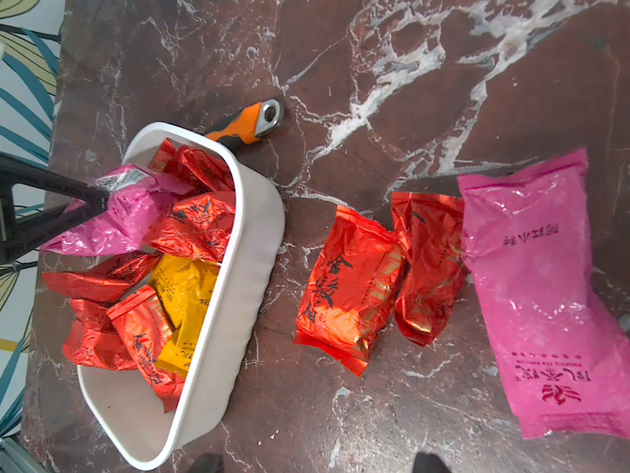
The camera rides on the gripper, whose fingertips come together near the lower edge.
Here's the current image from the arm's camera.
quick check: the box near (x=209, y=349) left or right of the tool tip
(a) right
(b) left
(b)

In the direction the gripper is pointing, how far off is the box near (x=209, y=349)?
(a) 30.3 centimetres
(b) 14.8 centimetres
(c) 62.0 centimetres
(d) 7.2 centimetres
(b)

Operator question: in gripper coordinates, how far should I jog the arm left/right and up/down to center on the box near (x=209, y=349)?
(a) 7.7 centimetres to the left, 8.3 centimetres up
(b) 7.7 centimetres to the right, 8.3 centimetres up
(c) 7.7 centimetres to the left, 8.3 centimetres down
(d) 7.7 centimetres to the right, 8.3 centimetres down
(c)

